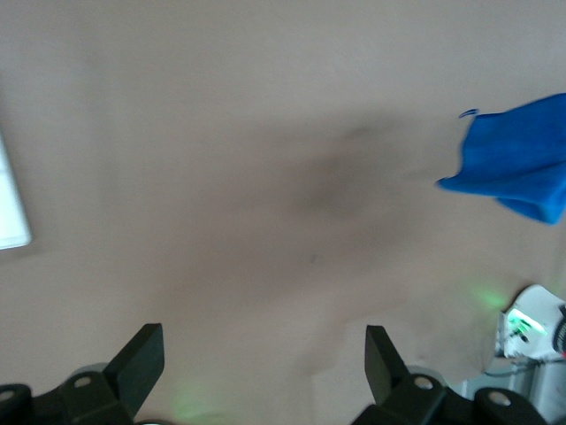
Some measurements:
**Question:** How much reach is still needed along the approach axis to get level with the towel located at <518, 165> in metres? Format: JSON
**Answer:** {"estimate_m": 0.240}

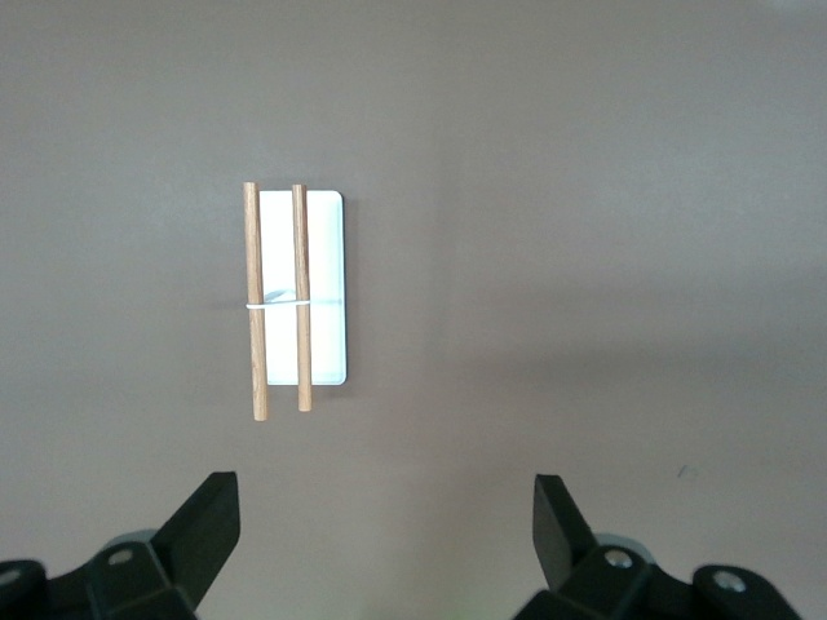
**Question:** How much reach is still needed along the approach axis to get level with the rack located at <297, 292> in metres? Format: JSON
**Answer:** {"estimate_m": 0.380}

